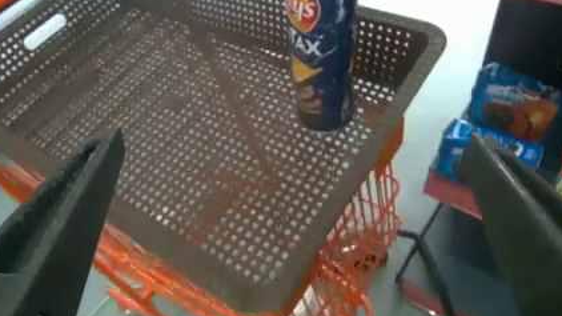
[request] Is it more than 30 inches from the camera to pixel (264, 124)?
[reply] Nope.
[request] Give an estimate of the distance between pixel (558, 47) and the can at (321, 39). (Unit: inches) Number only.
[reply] 20.9
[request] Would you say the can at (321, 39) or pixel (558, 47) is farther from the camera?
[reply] pixel (558, 47)
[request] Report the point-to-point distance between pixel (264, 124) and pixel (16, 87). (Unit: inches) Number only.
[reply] 14.1
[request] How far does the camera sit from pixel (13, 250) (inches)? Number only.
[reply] 3.3
